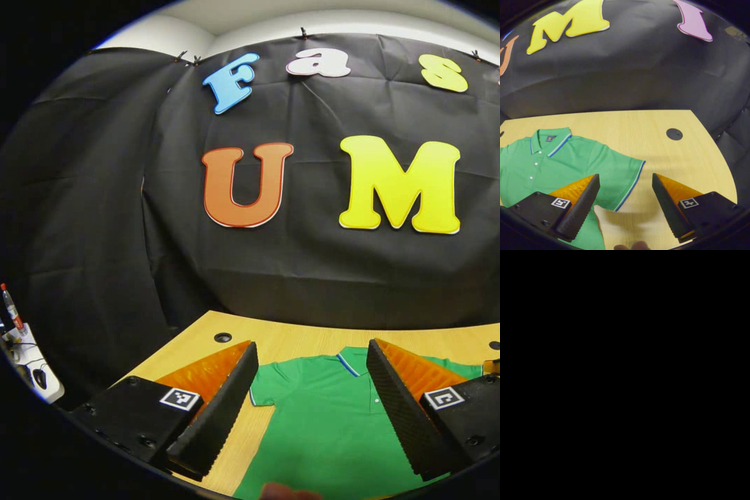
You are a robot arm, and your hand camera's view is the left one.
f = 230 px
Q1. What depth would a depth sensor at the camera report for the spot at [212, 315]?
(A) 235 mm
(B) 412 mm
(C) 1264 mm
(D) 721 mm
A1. D

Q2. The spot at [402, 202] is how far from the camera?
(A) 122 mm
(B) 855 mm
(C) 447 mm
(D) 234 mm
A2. C

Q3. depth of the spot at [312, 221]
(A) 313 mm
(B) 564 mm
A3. B

